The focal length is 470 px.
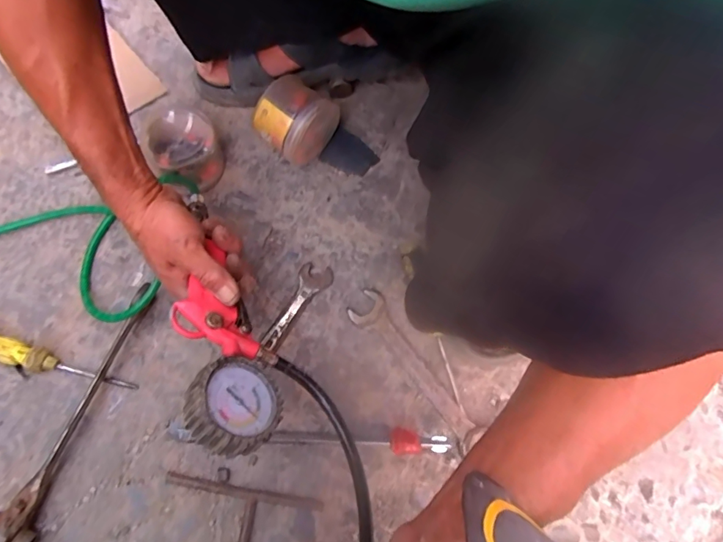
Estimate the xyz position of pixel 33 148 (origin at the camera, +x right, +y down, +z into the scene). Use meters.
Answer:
(-0.410, -0.153, 0.547)

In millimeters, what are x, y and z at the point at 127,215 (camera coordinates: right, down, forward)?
(-198, -47, 379)

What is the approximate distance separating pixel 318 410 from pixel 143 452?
0.185 m

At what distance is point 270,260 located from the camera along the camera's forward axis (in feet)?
1.779

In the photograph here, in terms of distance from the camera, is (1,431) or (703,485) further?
(703,485)

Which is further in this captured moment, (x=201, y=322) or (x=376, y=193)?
(x=376, y=193)

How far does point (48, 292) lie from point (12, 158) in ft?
0.614

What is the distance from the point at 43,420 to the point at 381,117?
530 millimetres

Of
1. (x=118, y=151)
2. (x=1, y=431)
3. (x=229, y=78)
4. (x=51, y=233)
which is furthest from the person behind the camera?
(x=229, y=78)

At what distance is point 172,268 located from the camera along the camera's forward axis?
391 millimetres

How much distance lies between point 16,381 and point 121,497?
16.9 cm

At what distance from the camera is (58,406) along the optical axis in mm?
463

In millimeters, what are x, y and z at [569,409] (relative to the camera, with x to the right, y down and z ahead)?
(132, 88, 316)

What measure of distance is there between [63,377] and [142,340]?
9.0 cm

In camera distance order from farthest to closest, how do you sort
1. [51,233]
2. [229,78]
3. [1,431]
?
[229,78]
[51,233]
[1,431]

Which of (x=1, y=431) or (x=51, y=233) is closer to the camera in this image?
(x=1, y=431)

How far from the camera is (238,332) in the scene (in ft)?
1.293

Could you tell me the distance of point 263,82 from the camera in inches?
22.54

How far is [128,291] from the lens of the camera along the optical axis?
0.506m

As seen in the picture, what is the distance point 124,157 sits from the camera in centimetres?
36.8

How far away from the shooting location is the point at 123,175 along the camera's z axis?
370mm

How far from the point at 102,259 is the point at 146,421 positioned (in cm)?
19.0

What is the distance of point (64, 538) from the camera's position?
42.8cm
